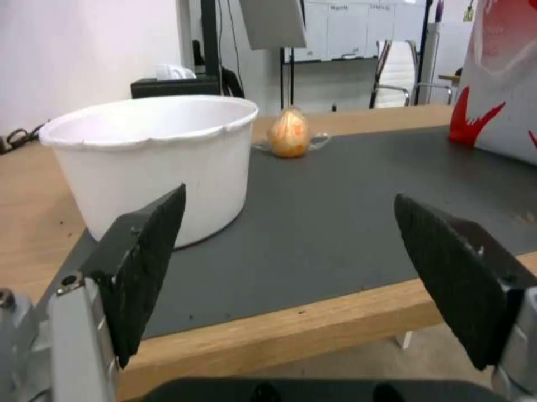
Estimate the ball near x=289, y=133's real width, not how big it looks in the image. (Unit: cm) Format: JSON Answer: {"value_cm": 7.5}
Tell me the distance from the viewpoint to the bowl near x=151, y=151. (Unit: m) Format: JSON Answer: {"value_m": 0.223}
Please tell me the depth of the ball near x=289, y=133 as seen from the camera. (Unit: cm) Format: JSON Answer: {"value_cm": 47.8}
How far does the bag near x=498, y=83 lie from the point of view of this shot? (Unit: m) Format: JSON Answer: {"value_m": 0.434}
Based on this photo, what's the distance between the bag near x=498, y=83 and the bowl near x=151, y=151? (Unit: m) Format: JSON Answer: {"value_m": 0.527}
